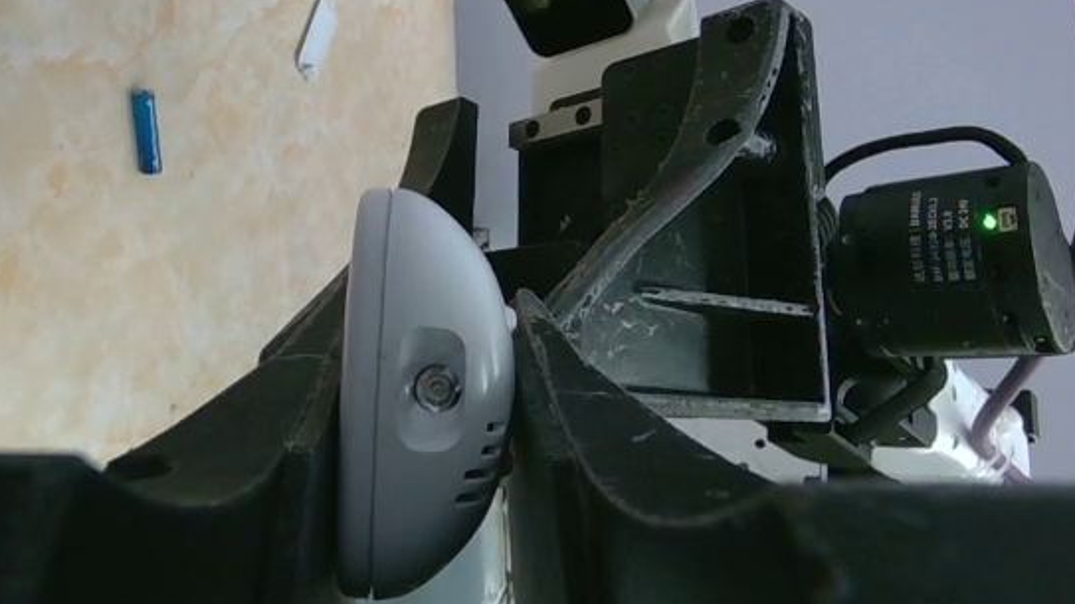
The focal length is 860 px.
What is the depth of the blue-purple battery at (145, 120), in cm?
43.5
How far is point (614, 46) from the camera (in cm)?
26.9
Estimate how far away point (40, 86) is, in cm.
37.7
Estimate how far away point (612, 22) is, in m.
0.268
